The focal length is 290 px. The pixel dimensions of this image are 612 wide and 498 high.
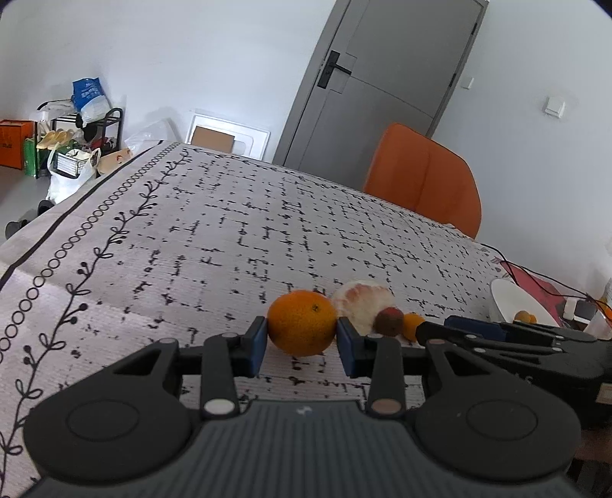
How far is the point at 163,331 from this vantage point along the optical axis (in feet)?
0.502

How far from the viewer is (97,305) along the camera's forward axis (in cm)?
14.3

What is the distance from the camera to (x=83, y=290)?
0.479 feet

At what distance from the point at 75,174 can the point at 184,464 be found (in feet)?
5.266

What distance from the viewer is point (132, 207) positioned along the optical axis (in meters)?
0.238

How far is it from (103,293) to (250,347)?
12.3 centimetres

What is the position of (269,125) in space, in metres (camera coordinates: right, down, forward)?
(-0.199, -0.756, 1.519)

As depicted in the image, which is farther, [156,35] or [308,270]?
[156,35]

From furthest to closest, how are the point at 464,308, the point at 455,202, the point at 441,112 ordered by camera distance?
the point at 441,112 → the point at 455,202 → the point at 464,308

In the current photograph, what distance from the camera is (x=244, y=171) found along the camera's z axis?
398mm

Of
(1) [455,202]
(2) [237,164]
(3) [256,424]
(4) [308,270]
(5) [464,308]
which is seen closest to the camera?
(3) [256,424]

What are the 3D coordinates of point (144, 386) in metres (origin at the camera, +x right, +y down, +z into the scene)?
(-0.042, 0.034, 0.060)

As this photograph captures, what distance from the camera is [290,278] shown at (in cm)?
23.5

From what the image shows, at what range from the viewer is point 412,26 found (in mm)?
1177

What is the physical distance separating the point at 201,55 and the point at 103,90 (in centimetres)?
67.5

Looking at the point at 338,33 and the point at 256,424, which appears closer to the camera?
the point at 256,424

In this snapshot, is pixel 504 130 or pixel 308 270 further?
pixel 504 130

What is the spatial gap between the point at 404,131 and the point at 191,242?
709 millimetres

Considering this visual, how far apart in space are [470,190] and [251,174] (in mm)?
756

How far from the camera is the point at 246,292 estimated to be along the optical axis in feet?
0.681

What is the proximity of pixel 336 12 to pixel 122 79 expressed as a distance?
1296 millimetres

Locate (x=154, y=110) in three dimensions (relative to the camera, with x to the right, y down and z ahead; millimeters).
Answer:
(-891, -863, 1365)

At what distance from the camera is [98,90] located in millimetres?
1146
